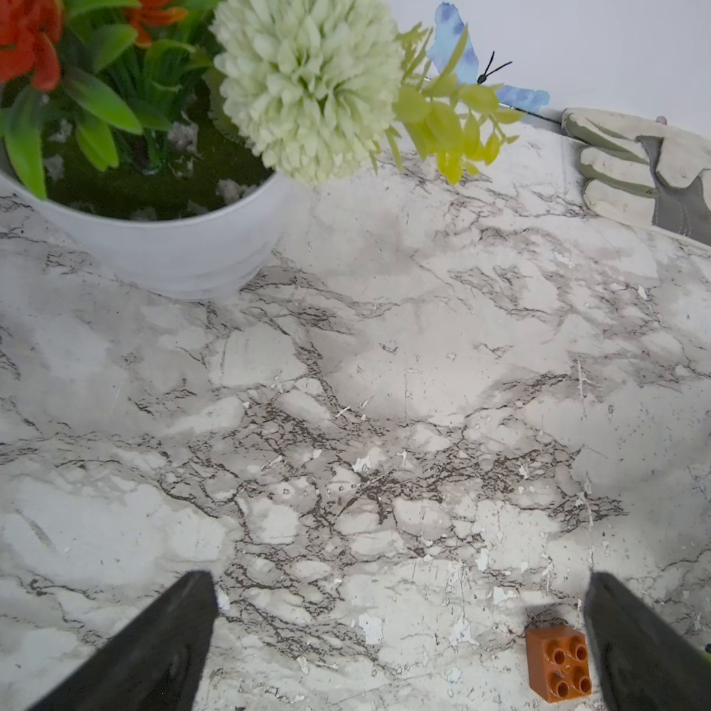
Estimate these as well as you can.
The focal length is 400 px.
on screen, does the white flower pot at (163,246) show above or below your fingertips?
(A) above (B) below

A

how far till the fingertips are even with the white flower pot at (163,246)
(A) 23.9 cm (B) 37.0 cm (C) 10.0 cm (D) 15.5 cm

C

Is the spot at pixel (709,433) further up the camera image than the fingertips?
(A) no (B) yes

B

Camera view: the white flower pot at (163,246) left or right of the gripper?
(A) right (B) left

B

